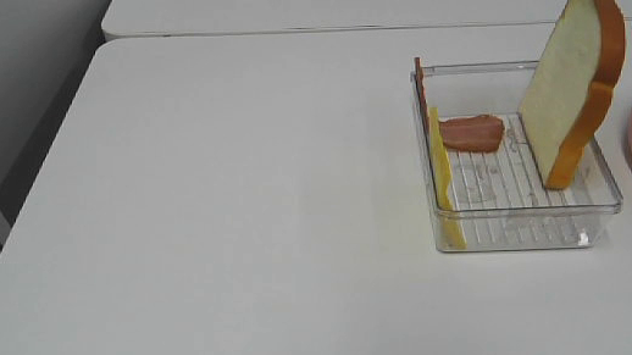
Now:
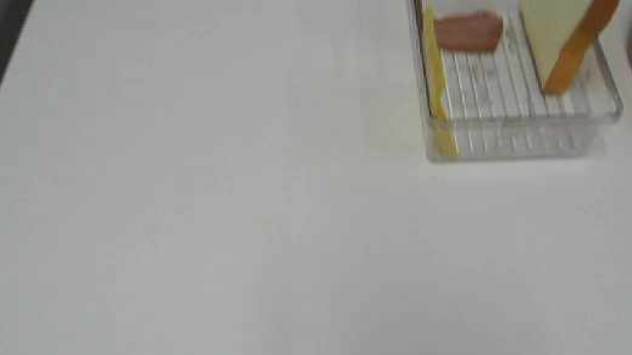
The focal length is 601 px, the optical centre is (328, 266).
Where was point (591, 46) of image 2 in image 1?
[588, 144]
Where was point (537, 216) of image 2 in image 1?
[546, 303]
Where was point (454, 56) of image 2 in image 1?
[458, 155]
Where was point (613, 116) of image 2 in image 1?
[614, 207]
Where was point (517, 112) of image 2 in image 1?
[521, 205]
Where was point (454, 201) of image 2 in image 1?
[464, 289]
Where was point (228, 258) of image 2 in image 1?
[242, 343]
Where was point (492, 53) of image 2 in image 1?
[494, 152]
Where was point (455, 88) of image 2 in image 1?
[461, 184]
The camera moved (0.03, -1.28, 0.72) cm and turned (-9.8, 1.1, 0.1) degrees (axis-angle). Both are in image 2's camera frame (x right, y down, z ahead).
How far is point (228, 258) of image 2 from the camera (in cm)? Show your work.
Same point in image 1: (242, 343)
Lens distortion: small
With the camera's turn undone = (242, 343) rotated by (9.8, -1.1, -0.1) degrees = (231, 240)
Parallax in y = 240 - 258 = -18 px
Pixels from centre = 240 - 266 = -26 px
Depth = (focal length * move down - pixels from centre * move ahead) / parallax = (601 * (-1.28) - (-26) * 0.72) / (-18) = (-769.28 - (-18.72)) / (-18) = -750.56 / (-18) = 41.7 cm
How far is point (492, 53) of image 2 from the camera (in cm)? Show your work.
Same point in image 1: (494, 152)
Lens distortion: small
With the camera's turn undone = (494, 152) rotated by (9.8, -1.1, -0.1) degrees = (489, 41)
Parallax in y = 41 - 53 = -12 px
Pixels from centre = 41 - 266 = -225 px
Depth = (focal length * move down - pixels from centre * move ahead) / parallax = (601 * (-1.28) - (-225) * 0.72) / (-12) = (-769.28 - (-162)) / (-12) = -607.28 / (-12) = 50.6 cm
